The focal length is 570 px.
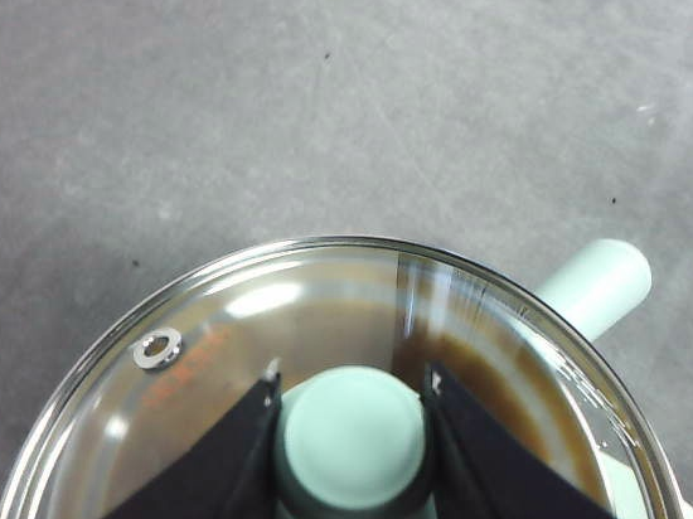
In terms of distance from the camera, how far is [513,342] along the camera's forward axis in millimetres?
168

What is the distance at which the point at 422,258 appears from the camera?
18.1cm

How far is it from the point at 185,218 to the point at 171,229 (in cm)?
1.2

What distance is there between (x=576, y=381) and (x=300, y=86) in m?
0.335

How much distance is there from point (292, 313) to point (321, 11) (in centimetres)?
37.7

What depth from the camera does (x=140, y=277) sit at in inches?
13.68

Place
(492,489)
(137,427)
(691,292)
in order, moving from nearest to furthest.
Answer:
(492,489) < (137,427) < (691,292)

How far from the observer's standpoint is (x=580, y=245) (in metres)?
0.384

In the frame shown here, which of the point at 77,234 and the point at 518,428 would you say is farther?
the point at 77,234

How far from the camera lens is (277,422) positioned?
10.6cm

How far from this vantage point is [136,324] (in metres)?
0.163

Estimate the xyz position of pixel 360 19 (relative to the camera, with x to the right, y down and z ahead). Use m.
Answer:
(0.012, -0.202, 0.478)

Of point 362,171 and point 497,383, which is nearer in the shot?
point 497,383

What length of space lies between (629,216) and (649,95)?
129mm

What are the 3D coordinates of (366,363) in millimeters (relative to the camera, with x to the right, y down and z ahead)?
(6, 32, 177)

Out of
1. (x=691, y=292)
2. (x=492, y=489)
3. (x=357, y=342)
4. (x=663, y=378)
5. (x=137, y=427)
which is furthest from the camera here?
(x=691, y=292)

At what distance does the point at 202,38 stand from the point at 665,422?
0.418m

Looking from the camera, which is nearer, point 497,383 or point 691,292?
point 497,383

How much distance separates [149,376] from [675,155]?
0.420 metres

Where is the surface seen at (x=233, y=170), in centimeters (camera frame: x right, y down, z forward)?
(-7.7, -6.1, 39.2)

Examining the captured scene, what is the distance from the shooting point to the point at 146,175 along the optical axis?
1.260 ft

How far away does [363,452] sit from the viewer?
96 millimetres

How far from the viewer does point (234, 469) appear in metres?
0.084
